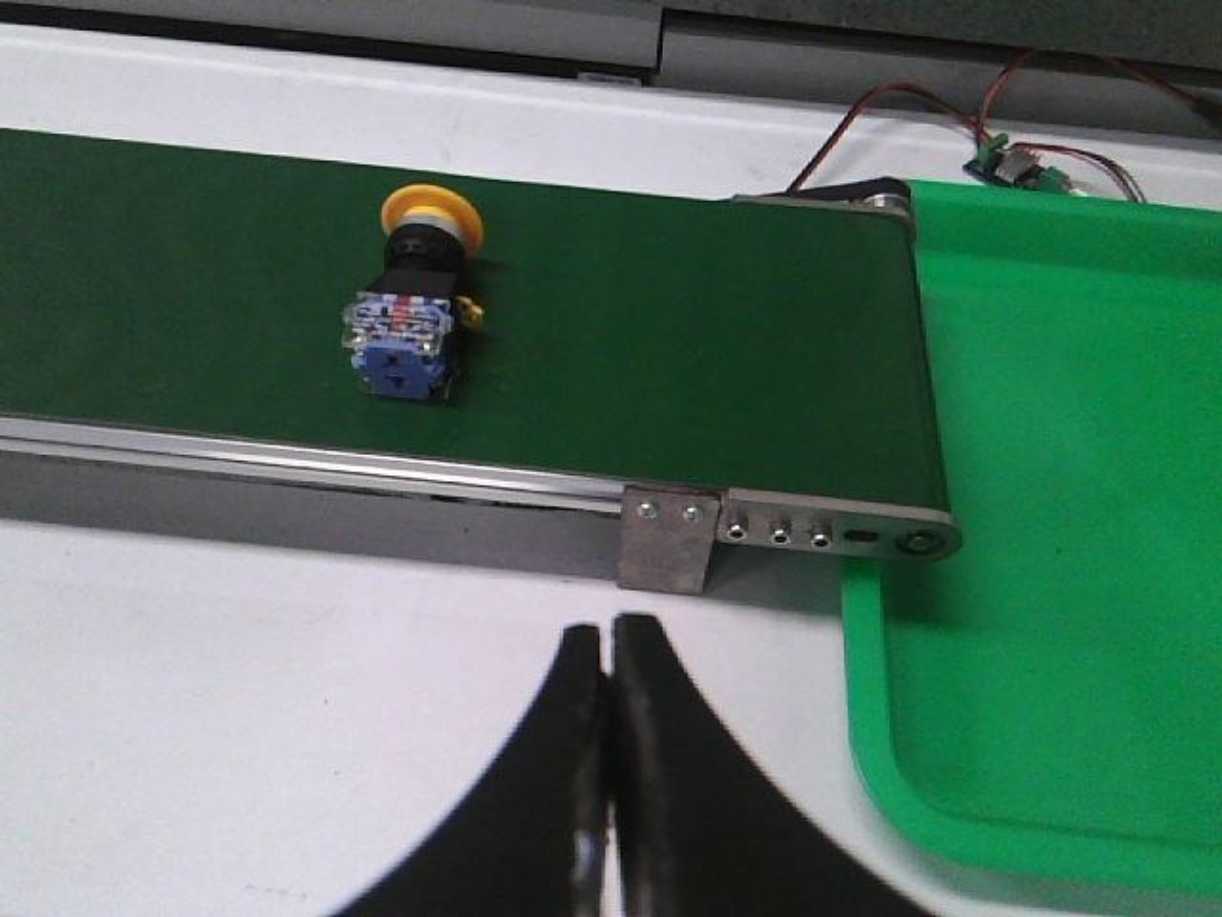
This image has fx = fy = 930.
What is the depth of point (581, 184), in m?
0.474
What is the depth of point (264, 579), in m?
0.365
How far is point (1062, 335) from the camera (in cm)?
42.5
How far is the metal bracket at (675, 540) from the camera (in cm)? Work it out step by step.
True span ≈ 3.2 cm
Edges: (621, 536), (712, 544)
Span in the image = √((712 - 621)² + (544 - 536)²) = 91 px
Distance = focal length · true span / span in the image = 930 · 3.2 / 91 = 32.7 cm
